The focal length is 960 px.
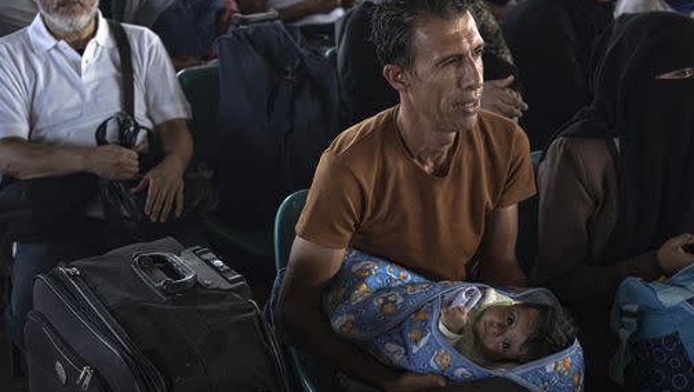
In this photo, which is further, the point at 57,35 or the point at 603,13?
the point at 603,13

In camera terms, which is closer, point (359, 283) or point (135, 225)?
point (359, 283)

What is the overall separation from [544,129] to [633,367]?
1.56m

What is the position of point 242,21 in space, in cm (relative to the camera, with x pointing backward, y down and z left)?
(-329, -59, 35)

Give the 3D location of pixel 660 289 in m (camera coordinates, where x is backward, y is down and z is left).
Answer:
(-2.00, 0.20, -0.66)

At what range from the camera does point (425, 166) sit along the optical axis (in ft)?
7.10

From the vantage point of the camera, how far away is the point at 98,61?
3.08m

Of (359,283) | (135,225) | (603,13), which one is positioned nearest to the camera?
(359,283)

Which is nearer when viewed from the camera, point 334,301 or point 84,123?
point 334,301

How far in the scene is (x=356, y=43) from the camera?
314 cm

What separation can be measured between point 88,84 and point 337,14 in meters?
2.05

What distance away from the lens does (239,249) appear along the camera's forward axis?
3110mm

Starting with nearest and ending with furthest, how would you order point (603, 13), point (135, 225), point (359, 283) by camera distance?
point (359, 283)
point (135, 225)
point (603, 13)

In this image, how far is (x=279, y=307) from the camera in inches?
80.9

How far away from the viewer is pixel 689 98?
2255mm

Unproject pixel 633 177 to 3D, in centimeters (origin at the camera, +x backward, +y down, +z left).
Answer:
(-227, -5, -69)

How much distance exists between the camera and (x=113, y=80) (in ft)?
10.1

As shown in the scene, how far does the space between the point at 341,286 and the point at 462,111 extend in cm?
46

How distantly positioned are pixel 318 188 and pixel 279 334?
0.34m

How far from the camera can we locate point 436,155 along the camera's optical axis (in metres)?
2.17

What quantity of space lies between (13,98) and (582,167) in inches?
67.1

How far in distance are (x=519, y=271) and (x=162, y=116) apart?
55.4 inches

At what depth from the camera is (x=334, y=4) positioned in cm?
479
